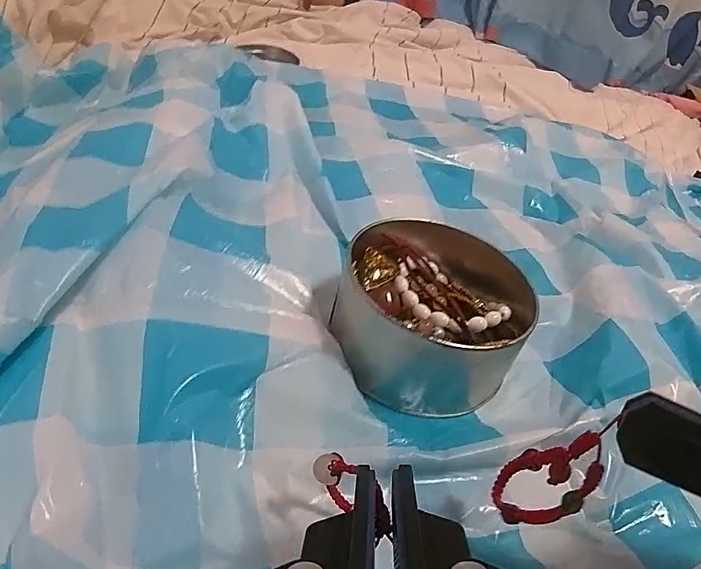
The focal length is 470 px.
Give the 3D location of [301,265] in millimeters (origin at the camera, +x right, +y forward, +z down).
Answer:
(-28, 274, -11)

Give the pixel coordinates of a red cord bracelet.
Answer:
(331,477)

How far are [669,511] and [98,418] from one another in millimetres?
282

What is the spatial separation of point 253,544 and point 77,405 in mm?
93

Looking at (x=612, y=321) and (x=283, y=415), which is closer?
(x=283, y=415)

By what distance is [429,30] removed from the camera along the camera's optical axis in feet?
2.69

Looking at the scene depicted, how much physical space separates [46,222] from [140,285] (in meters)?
0.07

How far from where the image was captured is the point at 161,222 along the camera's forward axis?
0.778ft

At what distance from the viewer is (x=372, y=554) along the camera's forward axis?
0.08 metres

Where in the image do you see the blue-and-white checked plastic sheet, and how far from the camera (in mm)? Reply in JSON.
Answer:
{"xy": [87, 337], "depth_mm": 193}

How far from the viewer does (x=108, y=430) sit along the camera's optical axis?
168 millimetres

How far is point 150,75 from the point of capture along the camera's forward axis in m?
0.44

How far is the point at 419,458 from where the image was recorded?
185 millimetres

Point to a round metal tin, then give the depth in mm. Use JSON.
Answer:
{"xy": [432, 368], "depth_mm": 199}

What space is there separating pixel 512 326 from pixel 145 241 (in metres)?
0.19

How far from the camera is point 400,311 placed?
242 mm

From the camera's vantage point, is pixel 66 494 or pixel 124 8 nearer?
pixel 66 494

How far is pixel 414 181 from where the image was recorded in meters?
0.38

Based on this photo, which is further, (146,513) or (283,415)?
(283,415)

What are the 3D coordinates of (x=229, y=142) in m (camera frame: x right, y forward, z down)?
(-0.091, 0.340, -0.109)
